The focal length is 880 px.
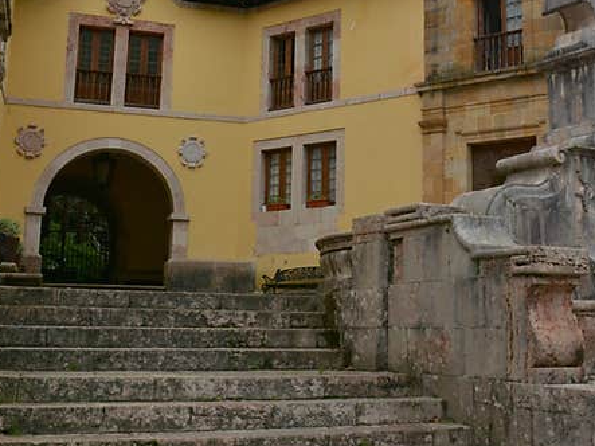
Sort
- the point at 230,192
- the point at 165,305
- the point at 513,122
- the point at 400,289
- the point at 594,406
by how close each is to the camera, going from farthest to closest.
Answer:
the point at 230,192 > the point at 513,122 > the point at 165,305 > the point at 400,289 > the point at 594,406

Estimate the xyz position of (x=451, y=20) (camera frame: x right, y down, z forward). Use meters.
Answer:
(3.02, -3.96, 16.90)

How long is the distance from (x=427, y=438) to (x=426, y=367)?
0.75m

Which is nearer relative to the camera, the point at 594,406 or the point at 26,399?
the point at 594,406

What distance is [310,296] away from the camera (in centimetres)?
832

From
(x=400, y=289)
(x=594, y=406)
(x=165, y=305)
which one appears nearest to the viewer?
(x=594, y=406)

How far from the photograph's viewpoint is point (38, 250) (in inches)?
701

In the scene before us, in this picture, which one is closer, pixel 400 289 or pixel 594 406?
pixel 594 406

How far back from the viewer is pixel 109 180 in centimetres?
2024

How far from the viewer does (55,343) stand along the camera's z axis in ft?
21.2

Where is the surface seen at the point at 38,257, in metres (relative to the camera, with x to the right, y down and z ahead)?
(-4.82, 0.62, 17.08)

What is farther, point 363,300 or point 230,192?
point 230,192

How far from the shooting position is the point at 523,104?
52.3 ft

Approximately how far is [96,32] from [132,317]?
13107mm

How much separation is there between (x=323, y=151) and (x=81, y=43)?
18.1ft

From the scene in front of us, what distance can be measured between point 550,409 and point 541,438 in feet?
0.61

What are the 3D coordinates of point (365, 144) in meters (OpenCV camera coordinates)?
(1.39, -1.59, 17.73)

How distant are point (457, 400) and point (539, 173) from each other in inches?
87.8

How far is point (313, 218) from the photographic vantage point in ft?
59.5

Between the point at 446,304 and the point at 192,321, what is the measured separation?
2271 mm

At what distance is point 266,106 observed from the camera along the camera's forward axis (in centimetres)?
1932

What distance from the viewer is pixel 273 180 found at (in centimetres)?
1910

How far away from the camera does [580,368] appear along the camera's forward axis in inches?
203
